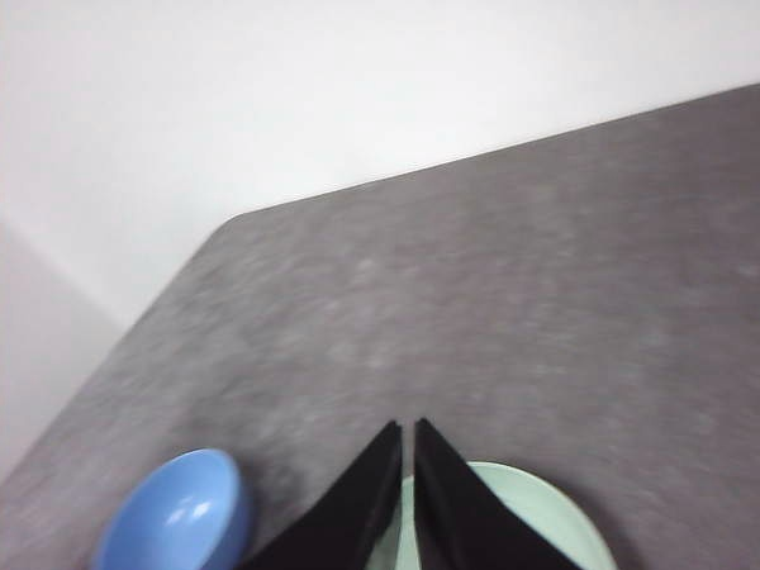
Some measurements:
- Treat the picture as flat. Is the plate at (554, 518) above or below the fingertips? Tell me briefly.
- The plate at (554, 518) appears below the fingertips in the picture.
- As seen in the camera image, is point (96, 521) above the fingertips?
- No.
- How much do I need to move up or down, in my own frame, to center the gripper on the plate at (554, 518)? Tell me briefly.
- Looks like 6.9 inches down.
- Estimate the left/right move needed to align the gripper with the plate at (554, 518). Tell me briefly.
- Probably 3.5 inches right.
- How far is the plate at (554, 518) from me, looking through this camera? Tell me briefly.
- Roughly 13.6 inches.
